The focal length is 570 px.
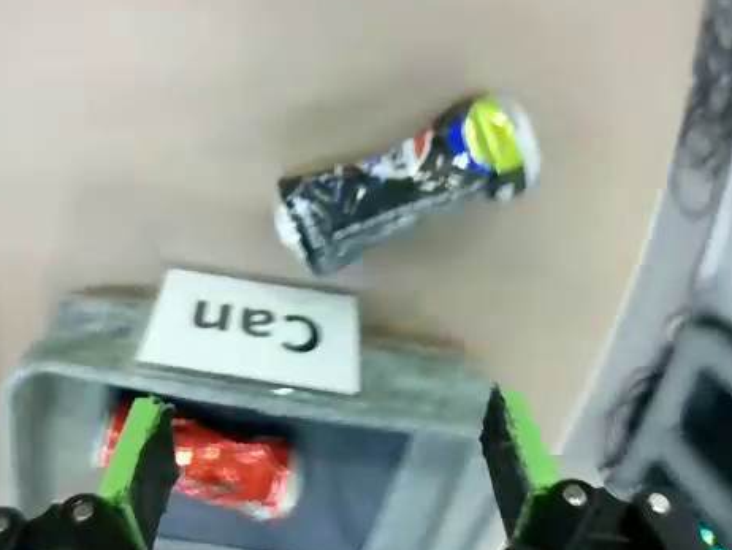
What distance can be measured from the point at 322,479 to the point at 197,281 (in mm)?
168

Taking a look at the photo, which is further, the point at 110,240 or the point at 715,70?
the point at 715,70

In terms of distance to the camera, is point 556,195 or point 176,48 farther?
point 556,195

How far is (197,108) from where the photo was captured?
11.69 inches

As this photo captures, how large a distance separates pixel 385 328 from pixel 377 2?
19.2cm

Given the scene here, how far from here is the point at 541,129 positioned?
32.4 centimetres

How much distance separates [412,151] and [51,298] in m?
0.234

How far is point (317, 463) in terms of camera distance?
1.242 feet

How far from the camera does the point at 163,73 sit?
288mm

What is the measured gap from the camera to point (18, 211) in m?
0.301

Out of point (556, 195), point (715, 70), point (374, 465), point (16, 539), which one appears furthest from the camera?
point (715, 70)

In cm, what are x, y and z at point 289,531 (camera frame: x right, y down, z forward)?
(-5.5, 19.1, 40.0)

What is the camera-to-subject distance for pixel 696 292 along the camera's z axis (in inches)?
53.81

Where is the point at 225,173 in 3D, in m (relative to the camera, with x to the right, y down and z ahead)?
(-0.077, -0.057, 0.311)

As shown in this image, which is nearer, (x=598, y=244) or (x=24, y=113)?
(x=24, y=113)

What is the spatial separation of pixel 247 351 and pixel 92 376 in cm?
7.9

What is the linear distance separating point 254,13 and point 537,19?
16.0 centimetres

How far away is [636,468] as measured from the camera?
1.427 meters

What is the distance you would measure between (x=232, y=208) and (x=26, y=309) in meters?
0.151

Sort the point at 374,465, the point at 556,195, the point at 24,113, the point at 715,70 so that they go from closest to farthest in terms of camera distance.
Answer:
the point at 24,113 → the point at 556,195 → the point at 374,465 → the point at 715,70

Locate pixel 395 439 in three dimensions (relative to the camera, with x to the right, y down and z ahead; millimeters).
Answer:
(21, 110, 378)

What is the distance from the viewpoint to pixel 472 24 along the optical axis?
0.299 metres

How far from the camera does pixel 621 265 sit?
364 mm
